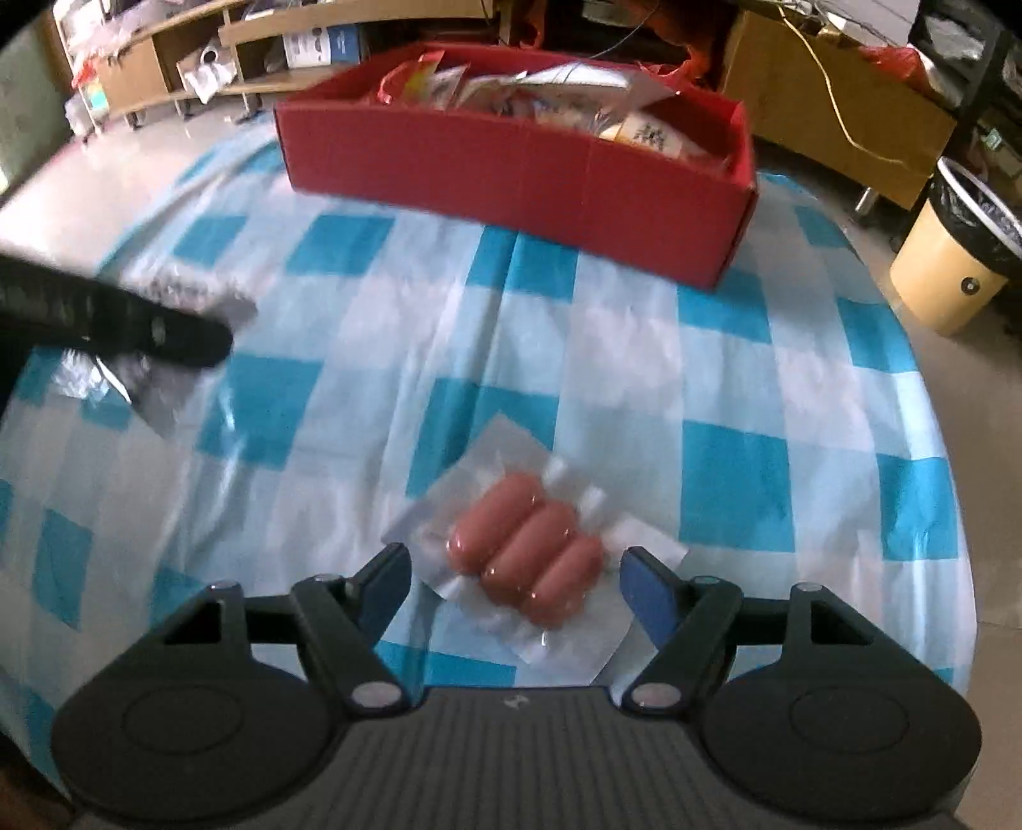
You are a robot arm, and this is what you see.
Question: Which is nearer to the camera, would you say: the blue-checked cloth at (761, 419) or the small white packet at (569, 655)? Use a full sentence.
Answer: Between the blue-checked cloth at (761, 419) and the small white packet at (569, 655), the one more in the foreground is the small white packet.

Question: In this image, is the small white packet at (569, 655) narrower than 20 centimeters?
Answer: Yes.

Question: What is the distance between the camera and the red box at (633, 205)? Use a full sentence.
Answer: Relative to the camera, the red box at (633, 205) sits at a depth of 0.212 meters.

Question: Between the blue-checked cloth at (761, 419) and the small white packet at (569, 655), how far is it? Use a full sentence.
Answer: The distance separating the small white packet at (569, 655) and the blue-checked cloth at (761, 419) is roughly 0.142 meters.

